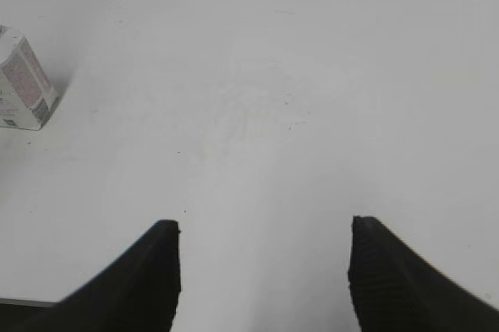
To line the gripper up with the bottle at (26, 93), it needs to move 0.221 meters to the left.
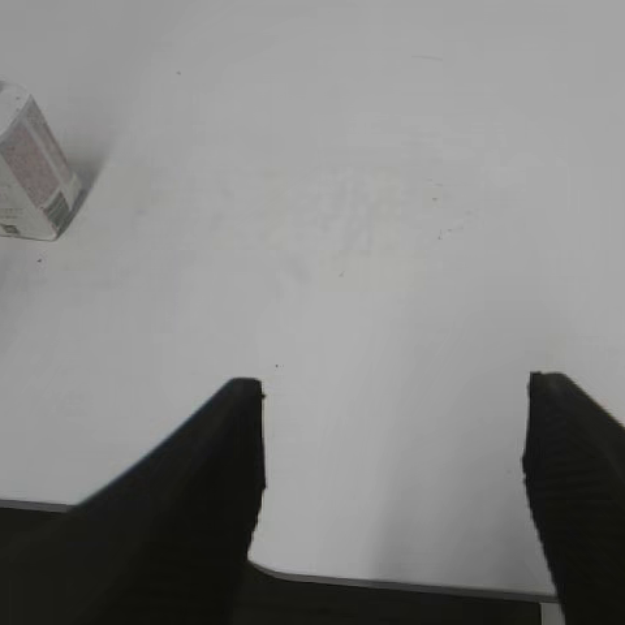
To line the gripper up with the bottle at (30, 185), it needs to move 0.219 meters to the left.
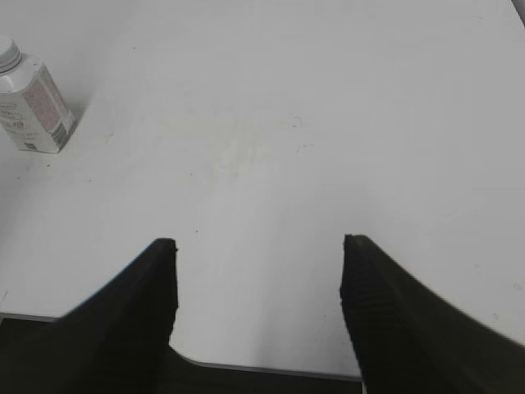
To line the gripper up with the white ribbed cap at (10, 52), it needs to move 0.219 meters to the left.
